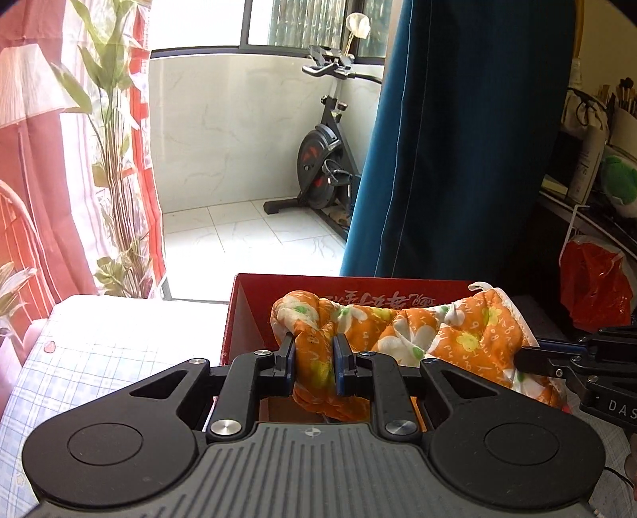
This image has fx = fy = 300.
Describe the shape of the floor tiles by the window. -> The floor tiles are flat and four-sided.
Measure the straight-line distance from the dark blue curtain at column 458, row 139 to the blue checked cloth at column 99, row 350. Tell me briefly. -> I'd say 56.9 centimetres.
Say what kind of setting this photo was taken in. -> It was taken indoors in what looks like a home, looking towards a bright tiled area with windows.
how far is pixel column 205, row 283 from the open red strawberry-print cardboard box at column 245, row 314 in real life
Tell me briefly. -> About 104.2 centimetres apart.
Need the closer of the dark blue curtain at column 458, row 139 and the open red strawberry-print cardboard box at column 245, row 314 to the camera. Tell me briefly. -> The open red strawberry-print cardboard box is the nearer one.
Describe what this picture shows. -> A black gripper is in front of an open red box with an orange floral cloth bundle at it, with curtains on both sides and an exercise bike on a tiled floor by a window behind.
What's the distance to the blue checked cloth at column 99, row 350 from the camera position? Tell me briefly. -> 32.2 centimetres or so.
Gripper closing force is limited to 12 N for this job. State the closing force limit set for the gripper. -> 12 N
